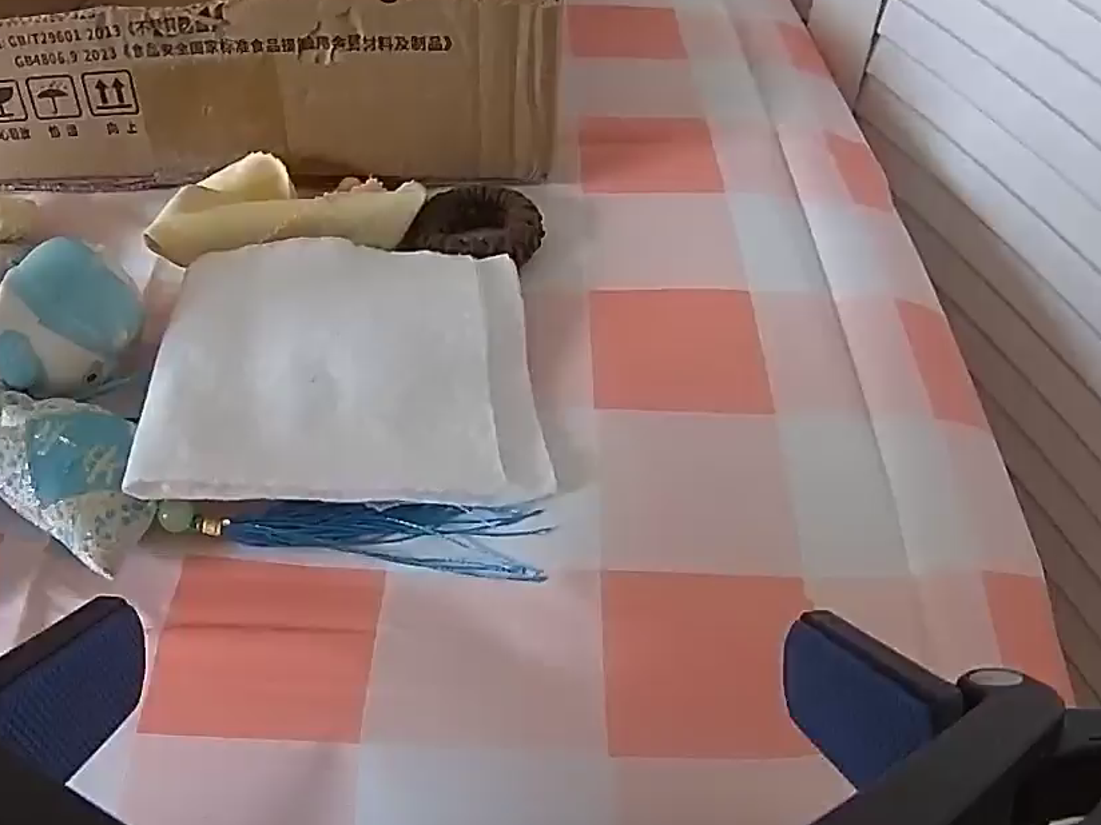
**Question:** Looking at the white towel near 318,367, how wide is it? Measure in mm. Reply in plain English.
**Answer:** Side to side, the width of the white towel near 318,367 is about 111 millimeters.

